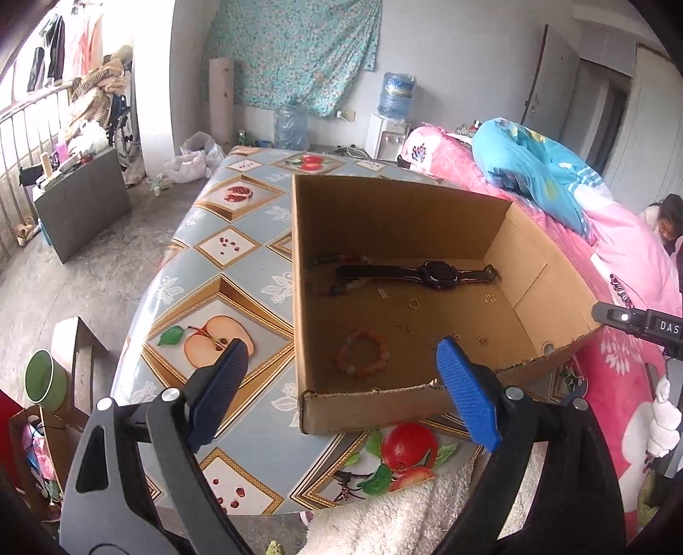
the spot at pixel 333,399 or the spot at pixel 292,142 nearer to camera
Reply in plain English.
The nearer one is the spot at pixel 333,399.
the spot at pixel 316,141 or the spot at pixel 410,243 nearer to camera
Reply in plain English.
The nearer one is the spot at pixel 410,243.
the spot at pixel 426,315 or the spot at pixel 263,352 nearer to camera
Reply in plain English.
The nearer one is the spot at pixel 263,352.
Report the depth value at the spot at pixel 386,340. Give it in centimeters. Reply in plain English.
Roughly 25.7cm from the viewpoint.
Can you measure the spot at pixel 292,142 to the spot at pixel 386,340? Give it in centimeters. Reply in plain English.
Just about 197.1cm.
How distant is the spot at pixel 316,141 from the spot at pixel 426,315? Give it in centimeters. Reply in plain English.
Approximately 214.1cm.
